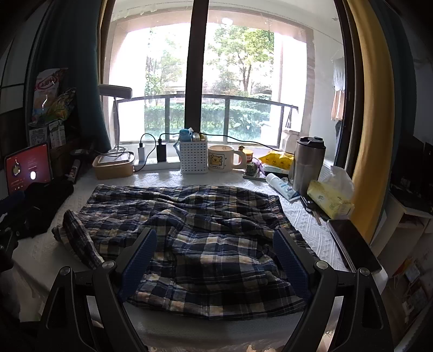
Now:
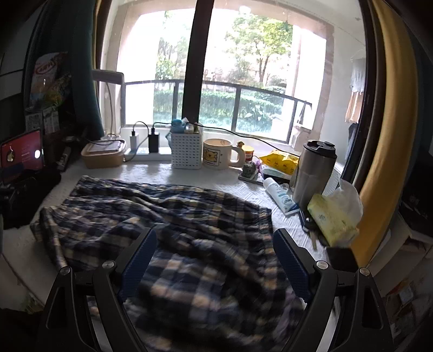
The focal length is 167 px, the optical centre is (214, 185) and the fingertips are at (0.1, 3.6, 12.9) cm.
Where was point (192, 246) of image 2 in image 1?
[223, 225]
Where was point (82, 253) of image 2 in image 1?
[118, 246]
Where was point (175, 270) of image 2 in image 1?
[215, 243]
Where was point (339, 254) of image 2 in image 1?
[340, 224]
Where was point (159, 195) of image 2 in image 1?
[178, 195]
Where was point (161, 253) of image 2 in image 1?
[197, 234]
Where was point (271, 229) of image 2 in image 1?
[281, 210]
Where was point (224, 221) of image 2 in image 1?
[242, 207]
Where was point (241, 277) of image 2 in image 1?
[269, 241]
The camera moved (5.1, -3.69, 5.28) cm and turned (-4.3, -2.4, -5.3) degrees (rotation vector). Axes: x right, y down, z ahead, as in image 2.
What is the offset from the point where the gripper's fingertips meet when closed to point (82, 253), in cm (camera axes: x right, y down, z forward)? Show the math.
Same point in image 1: (118, 246)
Lens distortion: too large to triangulate
Depth ≈ 17.6 cm
Right of the camera ≈ -19.8 cm
Down from the camera ≈ 10.1 cm
Offset = (right, down, depth) - fingertips = (-19.8, 10.1, 17.6) - (0.1, 3.6, 12.9) = (-19.9, 6.5, 4.7) cm
Between the fingers? no
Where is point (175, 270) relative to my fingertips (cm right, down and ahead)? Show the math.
Same point in image 1: (215, 243)
Lens distortion: too large to triangulate
Depth ≈ 17.8 cm
Right of the camera ≈ -4.8 cm
Down from the camera ≈ 10.1 cm
Offset = (right, down, depth) - fingertips = (-4.8, 10.1, 17.8) - (0.1, 3.6, 12.9) = (-4.9, 6.5, 4.9) cm
Between the fingers? no
